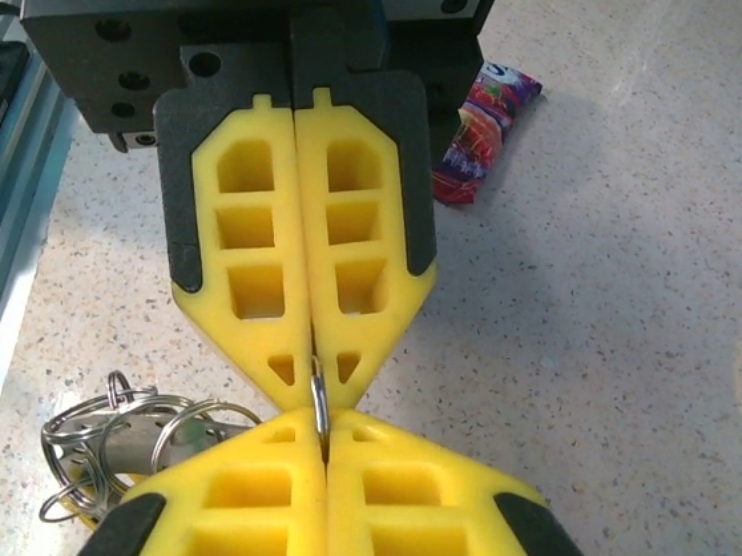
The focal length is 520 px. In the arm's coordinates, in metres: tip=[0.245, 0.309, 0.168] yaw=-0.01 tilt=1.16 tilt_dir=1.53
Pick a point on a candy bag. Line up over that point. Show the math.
Candy bag: pixel (500, 91)
Where the gripper would land: below the image
Error right in the image ≈ 0.141 m
Error up in the image ≈ 0.298 m
Image right, in the arm's axes = (cos(yaw), sin(yaw)) = (cos(-0.01), sin(-0.01)) = (1.000, -0.010)
Image up, in the arm's axes = (-sin(yaw), cos(yaw)) = (0.010, 1.000)
Move = error right × image right + error up × image up = 0.141 × (1.000, -0.010) + 0.298 × (0.010, 1.000) = (0.144, 0.297) m
New position = tip + move = (0.245, 0.309) + (0.144, 0.297) = (0.389, 0.606) m
Length of the move = √(0.144² + 0.297²) = 0.330 m
Already lined up (within 0.02 m)? 0.330 ≥ 0.02, so no
